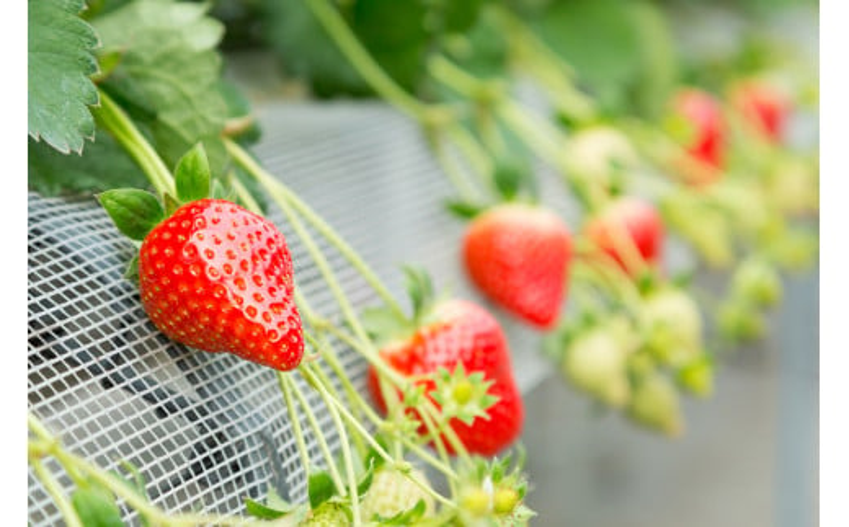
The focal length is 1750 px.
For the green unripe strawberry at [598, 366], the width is 19 mm.
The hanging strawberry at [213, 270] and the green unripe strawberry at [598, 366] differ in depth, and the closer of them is the hanging strawberry.
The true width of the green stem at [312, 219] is 3 mm.
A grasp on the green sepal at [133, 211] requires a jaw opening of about 10 mm.
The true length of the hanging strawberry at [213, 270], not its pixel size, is 50 mm.
